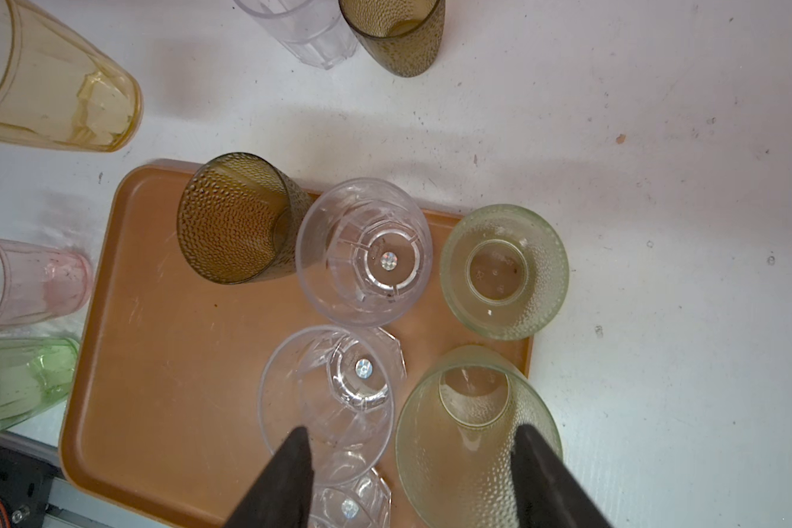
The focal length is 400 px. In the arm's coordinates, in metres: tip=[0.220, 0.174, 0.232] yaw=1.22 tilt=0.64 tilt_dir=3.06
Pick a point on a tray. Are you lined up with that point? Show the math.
Tray: pixel (162, 443)
Where the gripper would land, going straight down: (444, 363)
Error right in the image: about -0.252 m
Error up in the image: about -0.088 m
Image right, in the arm's axes = (cos(yaw), sin(yaw)) = (cos(1.22), sin(1.22)) = (0.344, 0.939)
Image up, in the arm's axes = (-sin(yaw), cos(yaw)) = (-0.939, 0.344)
Move = error right * image right + error up * image up = -0.252 * (0.344, 0.939) + (-0.088) * (-0.939, 0.344) = (-0.004, -0.267) m
Goal = tip + move = (0.220, 0.174) + (-0.004, -0.267) = (0.216, -0.093) m
Distance to move = sqrt((-0.004)^2 + (-0.267)^2) = 0.267 m
Lined up (within 0.02 m)? 0.267 >= 0.02, so no
